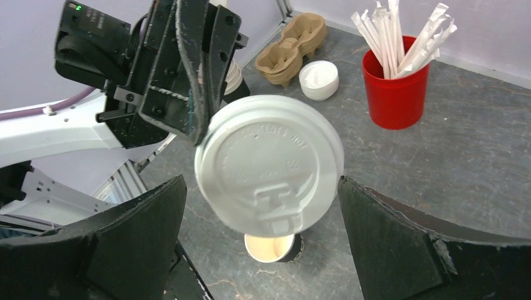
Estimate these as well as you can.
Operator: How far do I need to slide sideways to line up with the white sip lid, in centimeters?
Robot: Right by 0.4 cm.
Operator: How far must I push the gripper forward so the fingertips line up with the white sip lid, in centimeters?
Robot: Roughly 0.8 cm.
